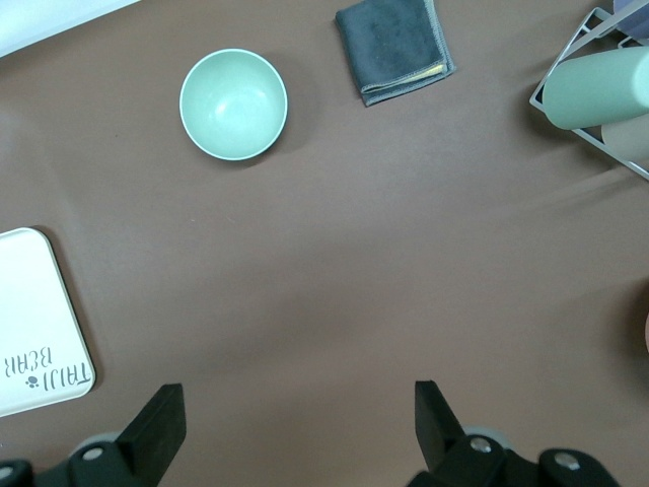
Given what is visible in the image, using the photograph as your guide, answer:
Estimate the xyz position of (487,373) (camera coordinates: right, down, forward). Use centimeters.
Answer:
(22.7, 18.2, 55.3)

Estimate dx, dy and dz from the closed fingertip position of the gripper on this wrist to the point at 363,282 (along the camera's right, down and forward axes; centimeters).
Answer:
(6.2, -0.8, 38.6)

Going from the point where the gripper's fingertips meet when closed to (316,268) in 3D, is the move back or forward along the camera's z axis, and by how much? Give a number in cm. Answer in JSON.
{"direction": "forward", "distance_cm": 38.9}

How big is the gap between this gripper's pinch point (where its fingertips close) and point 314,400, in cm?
44.5

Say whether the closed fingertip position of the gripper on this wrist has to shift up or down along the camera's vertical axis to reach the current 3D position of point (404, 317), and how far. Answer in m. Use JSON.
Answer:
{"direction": "down", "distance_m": 0.041}

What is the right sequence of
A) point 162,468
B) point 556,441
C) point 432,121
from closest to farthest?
1. point 162,468
2. point 432,121
3. point 556,441

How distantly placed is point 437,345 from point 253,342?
26.5 centimetres

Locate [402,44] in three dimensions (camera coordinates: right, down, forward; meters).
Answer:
(0.096, -0.257, 0.498)

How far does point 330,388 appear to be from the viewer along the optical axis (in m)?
0.572

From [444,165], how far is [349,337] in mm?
271

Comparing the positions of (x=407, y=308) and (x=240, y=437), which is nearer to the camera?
(x=407, y=308)

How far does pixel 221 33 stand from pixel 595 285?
2.003 feet

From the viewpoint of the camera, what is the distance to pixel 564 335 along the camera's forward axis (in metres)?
0.539

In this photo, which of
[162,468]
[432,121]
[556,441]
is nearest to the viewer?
[162,468]

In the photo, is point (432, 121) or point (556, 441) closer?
point (432, 121)

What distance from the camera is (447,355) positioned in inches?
21.80

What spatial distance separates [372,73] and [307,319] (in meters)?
0.342

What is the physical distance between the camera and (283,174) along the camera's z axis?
541 mm

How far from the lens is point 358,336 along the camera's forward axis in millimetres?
560

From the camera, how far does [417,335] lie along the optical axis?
55.4cm

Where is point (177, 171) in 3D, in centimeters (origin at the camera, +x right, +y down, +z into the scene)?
(-21.0, -10.3, 55.1)

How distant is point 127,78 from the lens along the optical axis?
1.773 feet

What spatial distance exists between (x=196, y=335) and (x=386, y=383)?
287 millimetres

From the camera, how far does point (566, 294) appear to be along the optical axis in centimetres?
53.2

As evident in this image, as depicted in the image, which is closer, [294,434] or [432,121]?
[432,121]

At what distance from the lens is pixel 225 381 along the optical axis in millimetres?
582

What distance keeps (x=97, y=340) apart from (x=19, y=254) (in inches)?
6.72
